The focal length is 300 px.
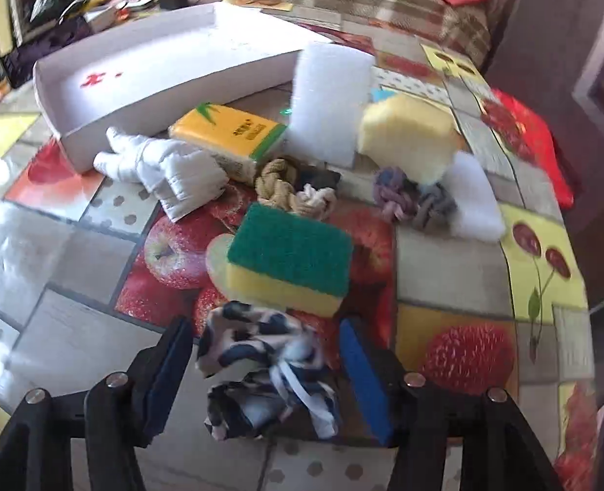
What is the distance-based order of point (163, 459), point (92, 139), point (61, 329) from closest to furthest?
point (163, 459) → point (61, 329) → point (92, 139)

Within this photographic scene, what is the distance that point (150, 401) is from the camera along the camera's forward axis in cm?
6.5

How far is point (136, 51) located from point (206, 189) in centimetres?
31.4

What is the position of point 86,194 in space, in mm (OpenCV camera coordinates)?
(-152, -37, 173)

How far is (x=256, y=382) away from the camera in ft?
0.370

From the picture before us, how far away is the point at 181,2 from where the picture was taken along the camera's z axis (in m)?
0.432

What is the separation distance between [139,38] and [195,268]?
383 mm

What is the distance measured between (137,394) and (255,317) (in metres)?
0.061

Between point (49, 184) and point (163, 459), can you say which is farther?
point (49, 184)

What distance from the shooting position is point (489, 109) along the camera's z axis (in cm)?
34.1

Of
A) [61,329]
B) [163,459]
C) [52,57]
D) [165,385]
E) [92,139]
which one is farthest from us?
[52,57]

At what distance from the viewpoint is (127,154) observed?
14.9 cm

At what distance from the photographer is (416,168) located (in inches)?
7.10

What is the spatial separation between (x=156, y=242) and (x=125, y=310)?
0.045 metres

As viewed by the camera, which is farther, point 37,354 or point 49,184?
point 49,184

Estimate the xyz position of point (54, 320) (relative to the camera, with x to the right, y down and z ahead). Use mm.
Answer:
(-139, 44, 125)

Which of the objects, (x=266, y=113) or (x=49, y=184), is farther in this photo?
(x=266, y=113)

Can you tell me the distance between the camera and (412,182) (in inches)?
7.40

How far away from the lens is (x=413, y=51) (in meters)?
0.417

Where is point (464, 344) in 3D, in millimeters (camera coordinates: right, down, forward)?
(100, 59, 157)

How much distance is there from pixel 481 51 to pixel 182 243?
783 millimetres

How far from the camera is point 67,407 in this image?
56 mm

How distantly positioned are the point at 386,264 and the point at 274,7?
0.584m
